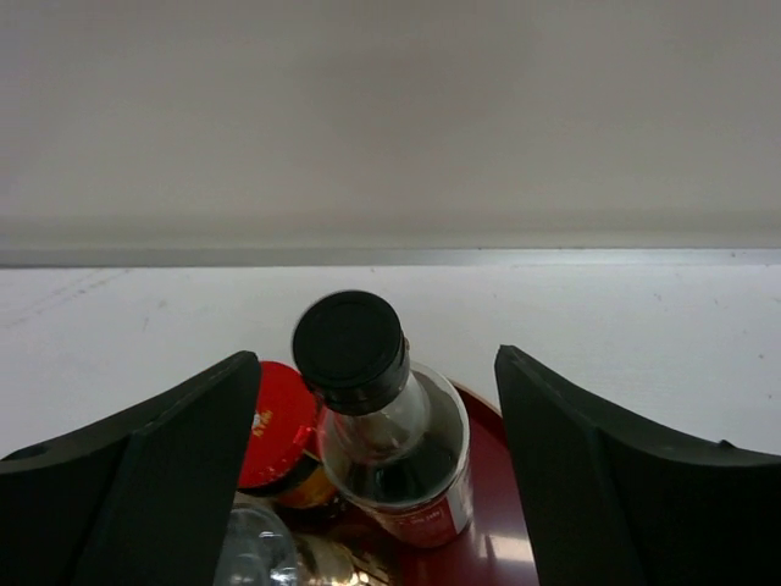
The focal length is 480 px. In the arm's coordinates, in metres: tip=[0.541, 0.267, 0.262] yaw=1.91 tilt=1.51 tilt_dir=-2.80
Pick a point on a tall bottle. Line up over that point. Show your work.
Tall bottle: at (394, 430)
Spot straight below the gripper: (376, 359)
Offset right in the picture ≈ 0.001 m
Offset up in the picture ≈ -0.011 m
Picture right, in the arm's axes = (cos(yaw), sin(yaw)) = (cos(1.91), sin(1.91)) = (-0.333, 0.943)
Picture up, in the arm's axes = (-sin(yaw), cos(yaw)) = (-0.943, -0.333)
Move = offset right · picture right + offset up · picture up = 0.001 · (-0.333, 0.943) + (-0.011) · (-0.943, -0.333) = (0.010, 0.005) m
Goal = tip + move = (0.541, 0.267) + (0.010, 0.005) = (0.551, 0.272) m
Length of the move = √(0.010² + 0.005²) = 0.011 m
Lined up before moving (within 0.02 m)? 0.011 < 0.02, so yes
